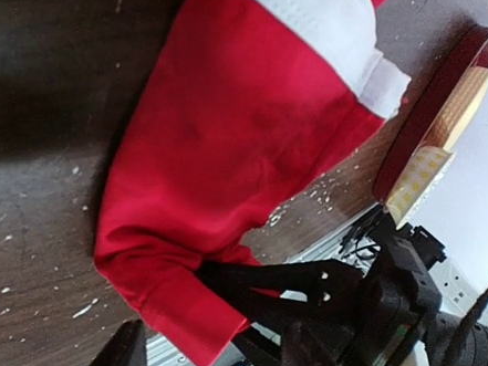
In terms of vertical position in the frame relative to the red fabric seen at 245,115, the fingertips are further down.
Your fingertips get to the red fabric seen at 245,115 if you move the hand 8 millimeters right, 50 millimeters up and 39 millimeters forward.
